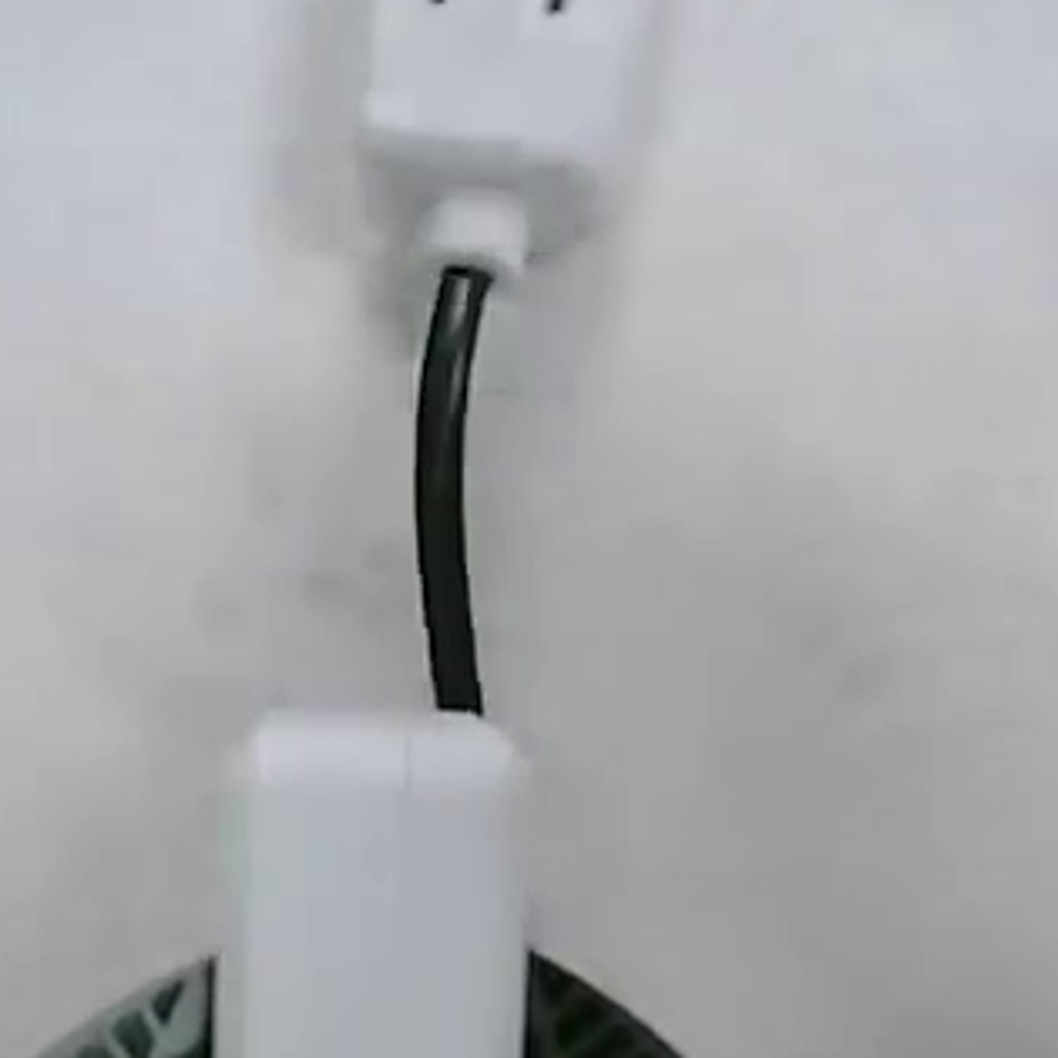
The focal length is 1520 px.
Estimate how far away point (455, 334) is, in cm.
15.2
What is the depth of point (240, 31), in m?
0.16
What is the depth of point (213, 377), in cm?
16.4
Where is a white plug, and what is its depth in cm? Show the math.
Position in the image: (512, 62)
Endpoints: (368, 80), (638, 109)
Size in the image = √((638 - 368)² + (109 - 80)²) = 272 px
True size ≈ 2.7 cm
Depth = focal length × true size / size in the image = 1520 × 2.7 / 272 = 15.1 cm
